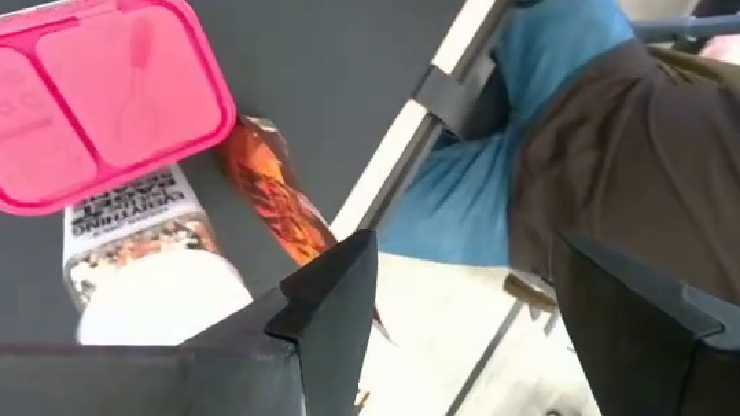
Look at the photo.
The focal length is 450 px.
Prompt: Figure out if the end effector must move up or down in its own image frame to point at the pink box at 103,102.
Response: up

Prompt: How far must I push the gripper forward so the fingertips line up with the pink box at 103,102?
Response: 21 mm

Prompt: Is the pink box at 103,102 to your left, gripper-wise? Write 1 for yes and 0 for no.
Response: 1

